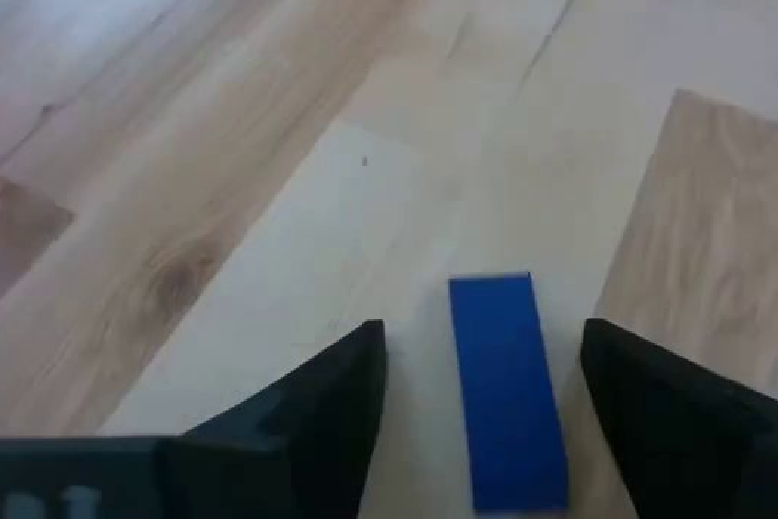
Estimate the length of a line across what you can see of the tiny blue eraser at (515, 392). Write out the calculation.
Actual size ≈ 1.7 cm
Edges: (462, 399), (551, 389)
Size in pixels = √((551 − 462)² + (399 − 389)²) = 90 px
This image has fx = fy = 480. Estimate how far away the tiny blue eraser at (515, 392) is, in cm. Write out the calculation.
Depth = focal length × actual size / size in pixels = 480 × 1.7 / 90 = 9.1 cm
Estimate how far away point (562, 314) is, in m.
0.097
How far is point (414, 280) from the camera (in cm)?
10.2
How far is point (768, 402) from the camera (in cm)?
6.6
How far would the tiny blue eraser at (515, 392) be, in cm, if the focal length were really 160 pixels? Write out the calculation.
Depth = focal length × actual size / size in pixels = 160 × 1.7 / 90 = 3.0 cm
